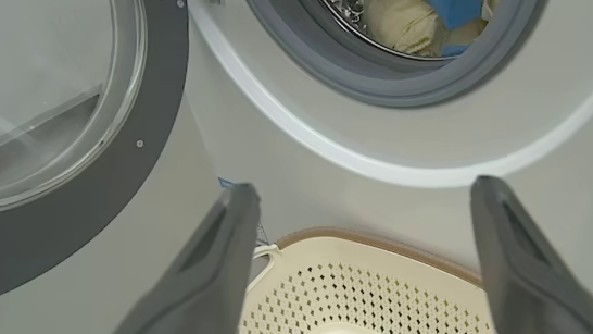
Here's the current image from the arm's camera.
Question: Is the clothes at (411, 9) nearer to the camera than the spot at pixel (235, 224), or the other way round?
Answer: Weighing the spot at pixel (235, 224) against the clothes at (411, 9) for camera distance, the nearer is the spot at pixel (235, 224).

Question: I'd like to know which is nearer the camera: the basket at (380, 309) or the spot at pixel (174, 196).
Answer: The nearer to the camera, of the basket at (380, 309) and the spot at pixel (174, 196), is the basket at (380, 309).

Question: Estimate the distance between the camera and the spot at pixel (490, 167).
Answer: The z-distance from the camera to the spot at pixel (490, 167) is 447 mm.

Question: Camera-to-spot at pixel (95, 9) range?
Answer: Along the camera's viewing axis, the spot at pixel (95, 9) is 499 mm out.

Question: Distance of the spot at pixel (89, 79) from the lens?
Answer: The z-distance from the camera to the spot at pixel (89, 79) is 521 mm.

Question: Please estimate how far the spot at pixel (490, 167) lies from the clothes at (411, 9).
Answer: The direct distance between the spot at pixel (490, 167) and the clothes at (411, 9) works out to 211 mm.

